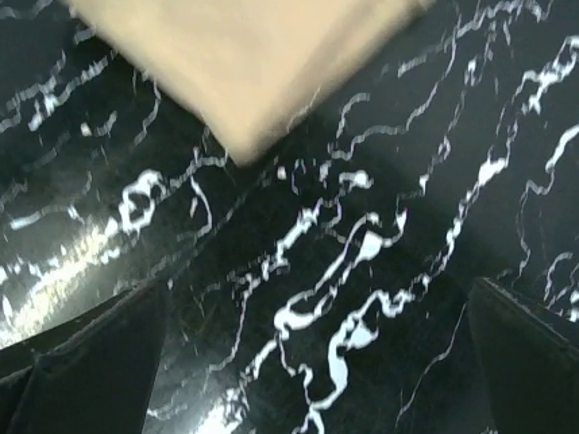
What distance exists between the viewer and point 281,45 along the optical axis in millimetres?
347

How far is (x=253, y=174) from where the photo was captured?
0.371m

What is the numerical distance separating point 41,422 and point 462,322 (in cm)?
32.0

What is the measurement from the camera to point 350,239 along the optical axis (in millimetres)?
366

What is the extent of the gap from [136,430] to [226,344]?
21.9cm

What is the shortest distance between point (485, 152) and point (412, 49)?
0.098 meters

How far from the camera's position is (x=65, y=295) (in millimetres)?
344

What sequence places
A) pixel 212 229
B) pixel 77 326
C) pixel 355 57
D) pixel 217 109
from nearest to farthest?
pixel 77 326
pixel 217 109
pixel 212 229
pixel 355 57

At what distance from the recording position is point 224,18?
0.351 meters

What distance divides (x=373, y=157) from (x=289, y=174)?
6.2cm

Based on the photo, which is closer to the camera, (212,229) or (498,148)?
(212,229)

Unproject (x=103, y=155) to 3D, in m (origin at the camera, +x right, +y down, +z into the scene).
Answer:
(-0.126, -0.042, 0.366)

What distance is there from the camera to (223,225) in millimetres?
362

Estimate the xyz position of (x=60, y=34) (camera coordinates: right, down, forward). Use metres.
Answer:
(-0.161, -0.129, 0.382)

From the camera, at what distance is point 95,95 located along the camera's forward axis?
375mm

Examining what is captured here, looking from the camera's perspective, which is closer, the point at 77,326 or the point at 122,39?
the point at 77,326

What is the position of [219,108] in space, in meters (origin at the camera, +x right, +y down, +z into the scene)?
(-0.044, -0.068, 0.336)

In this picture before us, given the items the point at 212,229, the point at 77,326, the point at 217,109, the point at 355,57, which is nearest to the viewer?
the point at 77,326

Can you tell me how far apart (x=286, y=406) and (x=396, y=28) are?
0.289 meters

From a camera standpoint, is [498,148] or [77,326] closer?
[77,326]

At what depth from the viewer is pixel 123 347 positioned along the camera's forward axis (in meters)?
0.120

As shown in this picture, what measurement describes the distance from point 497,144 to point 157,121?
0.250 metres

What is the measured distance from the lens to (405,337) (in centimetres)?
35.5
